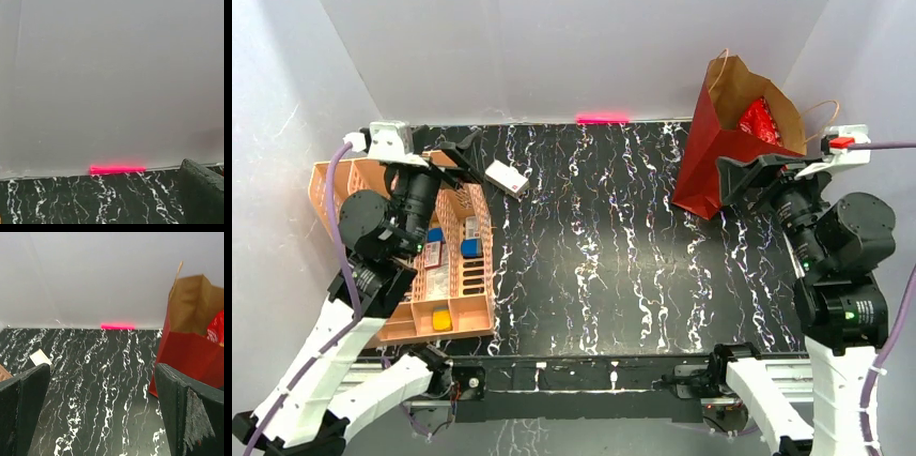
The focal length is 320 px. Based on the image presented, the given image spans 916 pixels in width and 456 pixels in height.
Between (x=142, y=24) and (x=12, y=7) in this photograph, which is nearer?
(x=12, y=7)

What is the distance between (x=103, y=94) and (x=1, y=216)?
349 mm

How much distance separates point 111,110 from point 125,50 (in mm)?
148

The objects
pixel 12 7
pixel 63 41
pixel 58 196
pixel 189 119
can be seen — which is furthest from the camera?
pixel 189 119

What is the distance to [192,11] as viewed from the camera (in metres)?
0.71

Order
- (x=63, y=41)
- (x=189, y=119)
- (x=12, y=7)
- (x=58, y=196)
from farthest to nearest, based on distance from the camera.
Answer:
(x=189, y=119) > (x=58, y=196) > (x=63, y=41) > (x=12, y=7)

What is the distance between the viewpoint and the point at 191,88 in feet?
2.69

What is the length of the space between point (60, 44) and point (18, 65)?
0.10 m

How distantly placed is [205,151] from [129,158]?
23.6 centimetres

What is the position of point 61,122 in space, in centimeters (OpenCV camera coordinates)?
(-11.8, 2.5, 75.0)

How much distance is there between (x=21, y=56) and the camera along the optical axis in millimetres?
641

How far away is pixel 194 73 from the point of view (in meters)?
0.80

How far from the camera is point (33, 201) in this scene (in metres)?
0.71

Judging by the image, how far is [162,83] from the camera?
0.78 meters

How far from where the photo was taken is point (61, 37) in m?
0.65

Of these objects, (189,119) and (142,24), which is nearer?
(142,24)

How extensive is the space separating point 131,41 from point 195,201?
23.87 inches

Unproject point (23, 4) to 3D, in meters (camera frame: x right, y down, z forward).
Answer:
(-0.166, -0.200, 0.595)

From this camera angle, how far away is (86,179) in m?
0.81

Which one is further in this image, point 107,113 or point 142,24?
point 107,113

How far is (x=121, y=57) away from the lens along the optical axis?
2.350ft

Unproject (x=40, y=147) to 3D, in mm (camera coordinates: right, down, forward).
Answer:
(-173, 85, 765)

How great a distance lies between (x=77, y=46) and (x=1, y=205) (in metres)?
0.38
